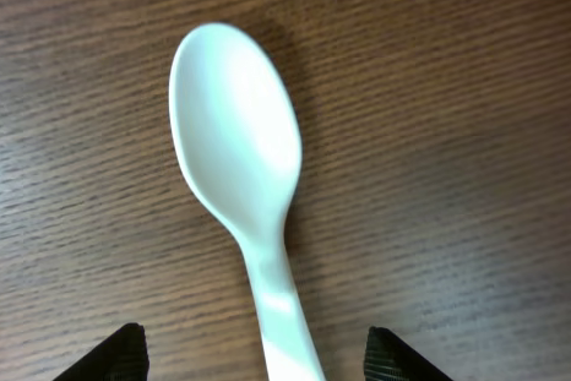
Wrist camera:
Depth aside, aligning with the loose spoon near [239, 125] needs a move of 0.4 cm to the left and 4.6 cm up.
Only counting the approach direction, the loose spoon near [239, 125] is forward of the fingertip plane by 2.8 cm.
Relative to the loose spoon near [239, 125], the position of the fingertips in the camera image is lower.
